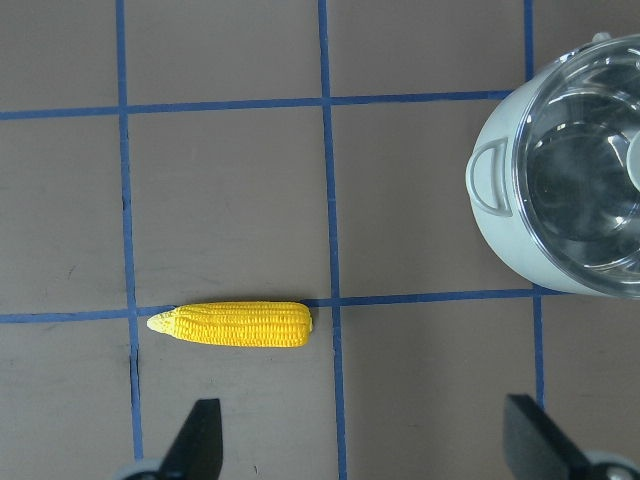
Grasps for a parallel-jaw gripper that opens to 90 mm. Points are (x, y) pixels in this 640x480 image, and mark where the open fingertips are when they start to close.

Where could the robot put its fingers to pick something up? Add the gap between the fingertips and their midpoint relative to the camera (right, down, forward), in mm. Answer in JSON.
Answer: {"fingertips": [[231, 292], [231, 350]], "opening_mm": 67, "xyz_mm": [-106, 94, 530]}

